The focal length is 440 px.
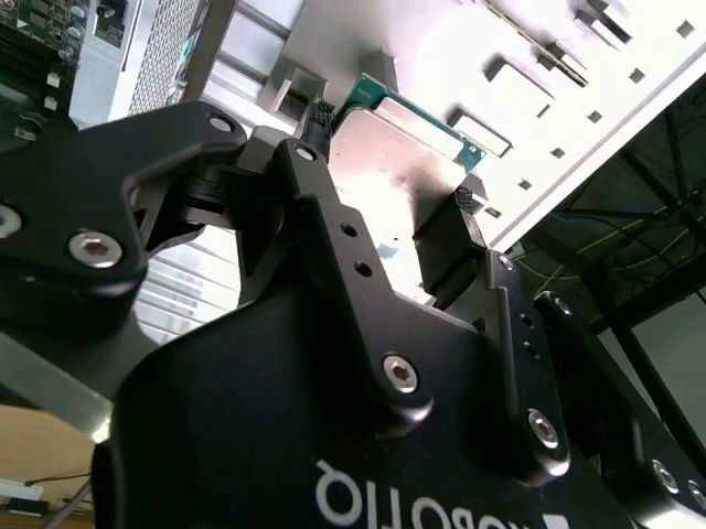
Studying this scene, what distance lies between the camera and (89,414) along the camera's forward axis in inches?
2.41

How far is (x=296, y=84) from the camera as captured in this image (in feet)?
1.10

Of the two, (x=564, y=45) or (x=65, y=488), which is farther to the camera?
(x=65, y=488)

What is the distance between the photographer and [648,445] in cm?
9.4

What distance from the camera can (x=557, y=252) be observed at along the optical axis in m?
1.51

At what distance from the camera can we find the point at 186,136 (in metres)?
0.10

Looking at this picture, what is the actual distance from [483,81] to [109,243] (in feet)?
1.12

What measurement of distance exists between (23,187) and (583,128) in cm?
41.4

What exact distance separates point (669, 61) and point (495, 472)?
1.303 feet

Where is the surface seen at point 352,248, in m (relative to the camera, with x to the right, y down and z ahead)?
(0.000, -0.003, 0.088)

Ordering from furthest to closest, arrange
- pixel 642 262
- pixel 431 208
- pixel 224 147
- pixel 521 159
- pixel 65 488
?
pixel 642 262 → pixel 65 488 → pixel 521 159 → pixel 431 208 → pixel 224 147

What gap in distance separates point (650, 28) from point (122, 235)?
40.0cm

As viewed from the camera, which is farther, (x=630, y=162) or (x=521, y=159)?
(x=630, y=162)

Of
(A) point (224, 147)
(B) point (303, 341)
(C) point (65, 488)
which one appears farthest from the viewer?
(C) point (65, 488)

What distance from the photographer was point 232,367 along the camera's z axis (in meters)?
0.07

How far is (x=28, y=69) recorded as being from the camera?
32.1cm

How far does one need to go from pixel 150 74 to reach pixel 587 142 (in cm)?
35.3

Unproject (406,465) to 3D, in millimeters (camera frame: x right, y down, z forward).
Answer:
(9, 31, 66)

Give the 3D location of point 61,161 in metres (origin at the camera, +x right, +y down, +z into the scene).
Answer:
(-0.049, -0.017, 0.073)

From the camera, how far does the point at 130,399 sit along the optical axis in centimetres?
5.8

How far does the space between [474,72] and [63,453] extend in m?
1.24

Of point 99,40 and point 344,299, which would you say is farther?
point 99,40

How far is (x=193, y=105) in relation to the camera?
0.11 m
